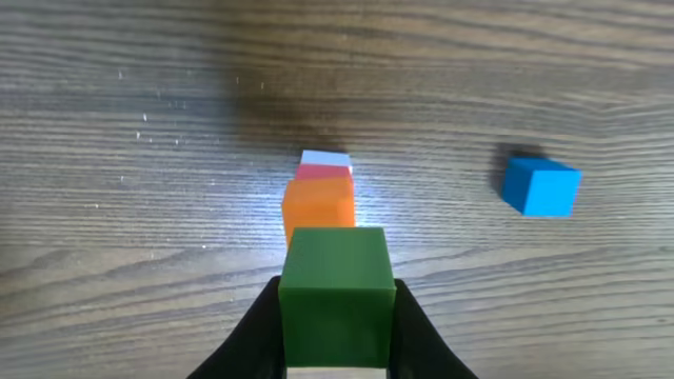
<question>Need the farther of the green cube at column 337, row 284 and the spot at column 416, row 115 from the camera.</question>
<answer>the spot at column 416, row 115</answer>
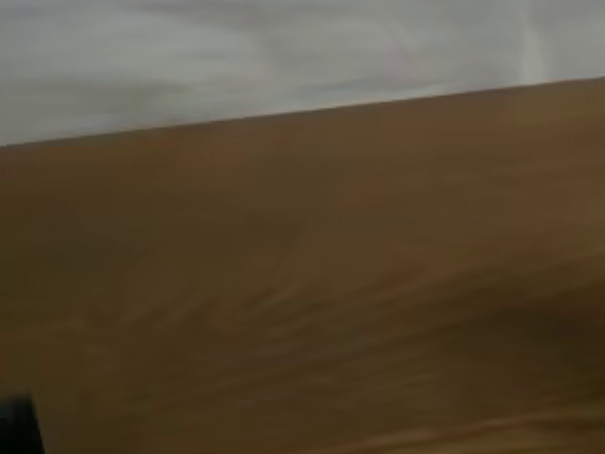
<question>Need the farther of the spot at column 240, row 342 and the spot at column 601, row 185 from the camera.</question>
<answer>the spot at column 601, row 185</answer>
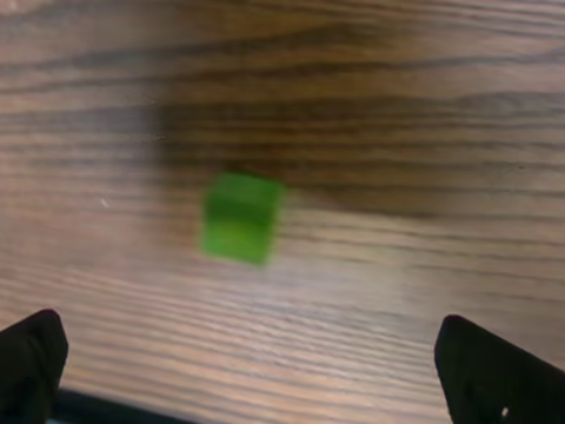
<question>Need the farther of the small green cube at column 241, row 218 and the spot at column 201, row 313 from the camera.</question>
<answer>the spot at column 201, row 313</answer>
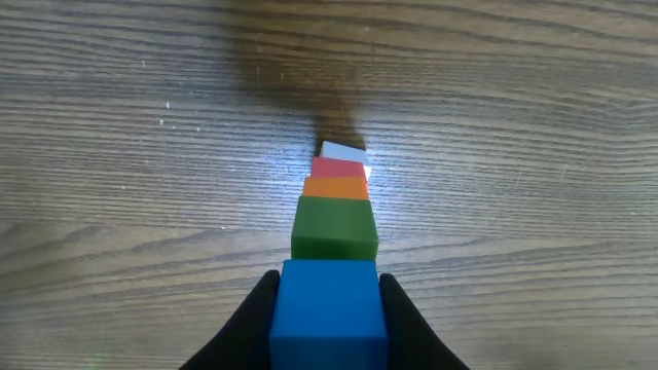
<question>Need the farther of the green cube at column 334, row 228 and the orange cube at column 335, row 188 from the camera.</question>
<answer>the orange cube</answer>
